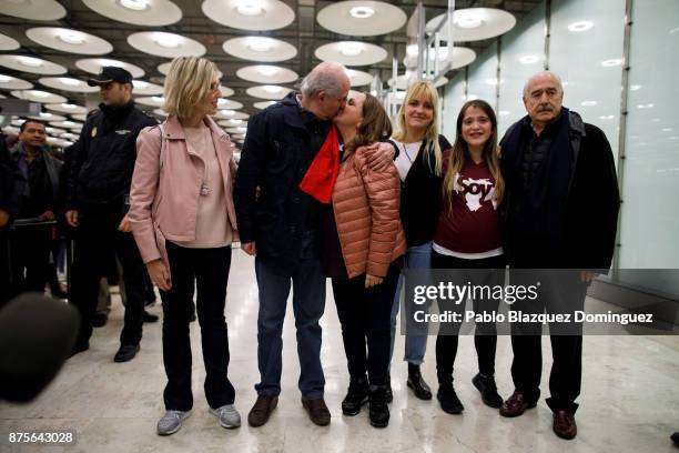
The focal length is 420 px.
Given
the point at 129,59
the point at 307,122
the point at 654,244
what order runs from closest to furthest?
the point at 307,122, the point at 654,244, the point at 129,59

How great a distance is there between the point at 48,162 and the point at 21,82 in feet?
27.4

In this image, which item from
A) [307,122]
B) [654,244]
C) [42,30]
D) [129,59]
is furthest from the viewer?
[129,59]

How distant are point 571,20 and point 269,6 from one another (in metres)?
4.08

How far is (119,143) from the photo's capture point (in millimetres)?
2723

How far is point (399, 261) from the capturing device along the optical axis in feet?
7.00

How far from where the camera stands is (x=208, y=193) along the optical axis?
1988 millimetres

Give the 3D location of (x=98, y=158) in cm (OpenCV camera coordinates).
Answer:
(-156, -44, 274)

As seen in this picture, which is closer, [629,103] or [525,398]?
[525,398]

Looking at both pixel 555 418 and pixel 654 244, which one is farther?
pixel 654 244

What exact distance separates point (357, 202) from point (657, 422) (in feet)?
6.30

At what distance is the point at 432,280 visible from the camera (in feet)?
7.70

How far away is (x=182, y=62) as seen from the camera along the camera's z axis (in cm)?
192

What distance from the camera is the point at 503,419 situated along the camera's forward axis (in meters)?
2.17

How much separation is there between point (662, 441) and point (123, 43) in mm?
12826

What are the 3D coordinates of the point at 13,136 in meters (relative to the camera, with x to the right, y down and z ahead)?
(-3.05, -0.85, 3.97)

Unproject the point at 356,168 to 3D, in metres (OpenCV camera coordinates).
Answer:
(0.08, -0.28, 2.00)

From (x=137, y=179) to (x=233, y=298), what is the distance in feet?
9.41

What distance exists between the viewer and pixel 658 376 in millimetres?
2764

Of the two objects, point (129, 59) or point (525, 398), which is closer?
point (525, 398)

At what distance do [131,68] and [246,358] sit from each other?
7354mm

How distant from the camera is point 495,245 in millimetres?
2160

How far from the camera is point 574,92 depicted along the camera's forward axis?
570 centimetres
